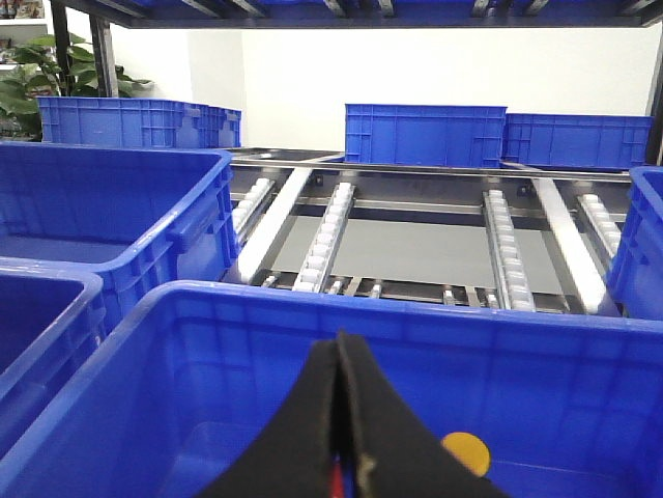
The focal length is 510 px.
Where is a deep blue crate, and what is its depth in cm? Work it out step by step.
Pixel: (431, 135)
Edges: (346, 134), (502, 137)
Span in pixels = √((502 - 346)² + (137 - 134)²) = 156 px
Real span ≈ 42.6 cm
Depth = focal length × real span / span in pixels = 510 × 42.6 / 156 = 139.3 cm
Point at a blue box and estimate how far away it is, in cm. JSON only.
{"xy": [194, 372], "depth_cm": 47.7}
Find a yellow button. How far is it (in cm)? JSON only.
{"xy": [466, 446], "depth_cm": 38.8}
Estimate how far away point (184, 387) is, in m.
0.48
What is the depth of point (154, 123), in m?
1.53
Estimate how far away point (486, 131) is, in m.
1.40
